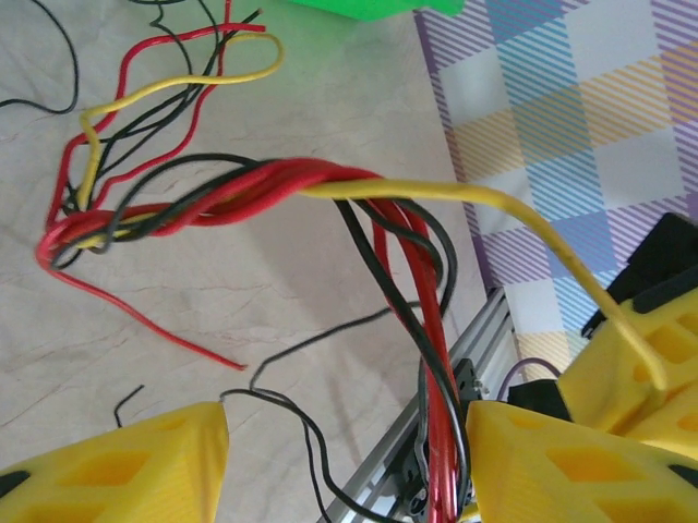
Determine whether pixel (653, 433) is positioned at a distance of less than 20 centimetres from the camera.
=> yes
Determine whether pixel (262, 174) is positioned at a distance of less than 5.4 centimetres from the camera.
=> no
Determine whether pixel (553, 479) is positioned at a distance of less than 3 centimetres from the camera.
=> no
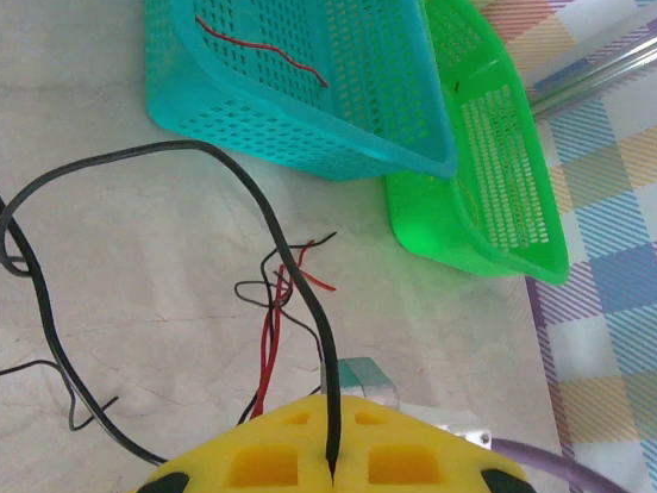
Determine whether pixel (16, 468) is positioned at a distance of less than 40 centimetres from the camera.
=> yes
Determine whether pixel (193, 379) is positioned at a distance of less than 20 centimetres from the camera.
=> no
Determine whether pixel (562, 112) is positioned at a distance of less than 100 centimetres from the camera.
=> yes
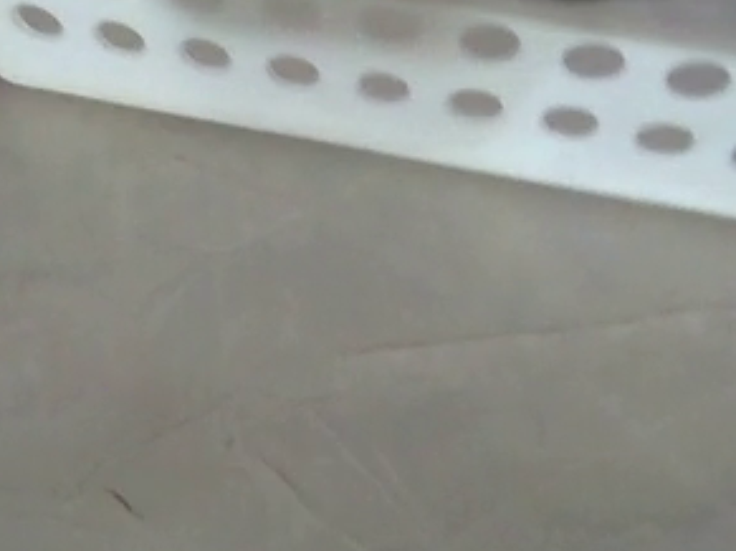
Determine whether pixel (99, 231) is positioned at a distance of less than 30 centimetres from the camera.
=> yes
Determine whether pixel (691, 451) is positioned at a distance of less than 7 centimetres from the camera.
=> no
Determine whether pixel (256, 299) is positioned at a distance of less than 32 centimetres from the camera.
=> yes
